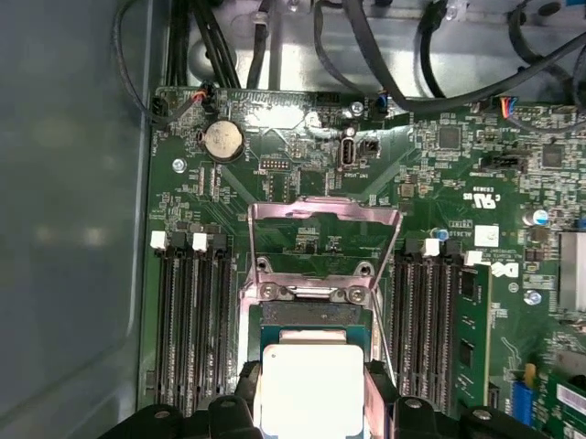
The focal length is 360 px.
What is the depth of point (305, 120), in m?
0.199
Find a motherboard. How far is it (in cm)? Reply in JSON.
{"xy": [446, 209], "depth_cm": 19.9}
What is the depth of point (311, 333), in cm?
15.9
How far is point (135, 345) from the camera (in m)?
0.192
